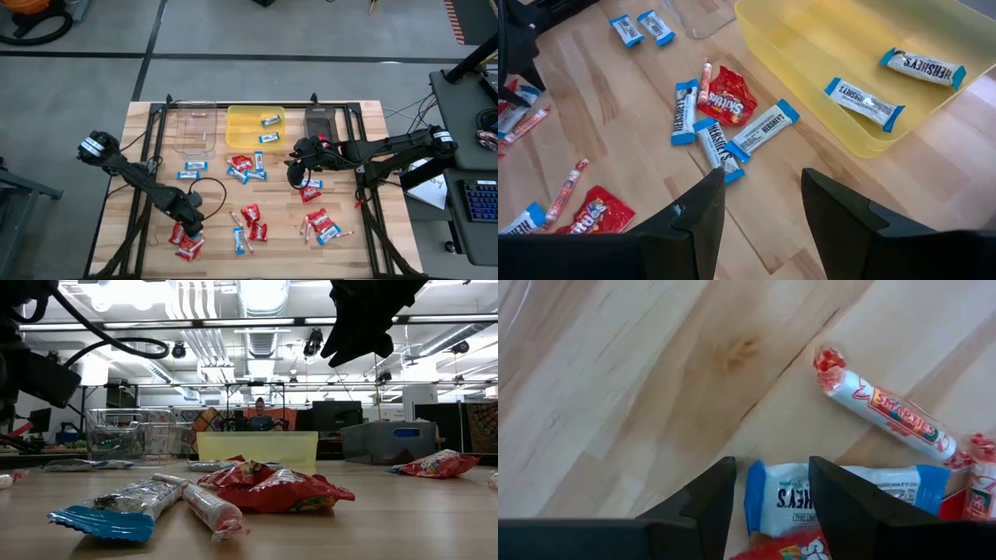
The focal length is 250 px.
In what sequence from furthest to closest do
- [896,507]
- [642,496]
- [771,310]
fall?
[642,496]
[771,310]
[896,507]

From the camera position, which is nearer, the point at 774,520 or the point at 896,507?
the point at 896,507

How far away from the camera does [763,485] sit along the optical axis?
0.10 metres

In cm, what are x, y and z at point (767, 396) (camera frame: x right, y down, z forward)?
(0.7, -1.0, 9.8)

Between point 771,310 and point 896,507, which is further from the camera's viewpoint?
point 771,310

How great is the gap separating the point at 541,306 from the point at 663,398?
0.05 m

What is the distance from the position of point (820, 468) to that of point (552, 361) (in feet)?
0.33

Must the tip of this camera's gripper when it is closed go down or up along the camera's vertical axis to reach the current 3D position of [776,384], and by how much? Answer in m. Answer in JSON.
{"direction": "up", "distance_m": 0.034}

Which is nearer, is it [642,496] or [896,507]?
[896,507]

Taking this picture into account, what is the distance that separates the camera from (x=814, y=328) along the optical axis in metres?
0.09

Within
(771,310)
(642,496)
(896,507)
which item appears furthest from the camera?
(642,496)

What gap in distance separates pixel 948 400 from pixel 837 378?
0.188 feet

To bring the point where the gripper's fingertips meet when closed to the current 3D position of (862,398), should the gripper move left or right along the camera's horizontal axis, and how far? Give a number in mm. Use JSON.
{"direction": "right", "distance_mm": 31}

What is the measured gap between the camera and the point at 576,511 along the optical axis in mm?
109

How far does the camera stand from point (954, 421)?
11.1 centimetres

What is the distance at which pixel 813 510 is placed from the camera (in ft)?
0.35

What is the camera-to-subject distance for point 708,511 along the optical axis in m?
0.06

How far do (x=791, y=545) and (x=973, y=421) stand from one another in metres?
0.10

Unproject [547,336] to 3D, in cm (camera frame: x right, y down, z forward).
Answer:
(-6.6, -2.8, 8.2)

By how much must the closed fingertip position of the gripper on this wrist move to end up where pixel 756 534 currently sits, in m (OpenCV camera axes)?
(-0.007, 0.032, 0.005)

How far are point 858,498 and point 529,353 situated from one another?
11.3 cm

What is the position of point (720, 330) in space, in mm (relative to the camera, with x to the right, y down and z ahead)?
(-10, -32, 87)

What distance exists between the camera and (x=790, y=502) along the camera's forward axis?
0.343ft

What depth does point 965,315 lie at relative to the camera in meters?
0.09

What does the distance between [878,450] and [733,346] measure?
3.07 inches

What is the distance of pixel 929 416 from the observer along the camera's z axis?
10.8 centimetres

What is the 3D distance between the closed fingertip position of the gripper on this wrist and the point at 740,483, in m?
0.02
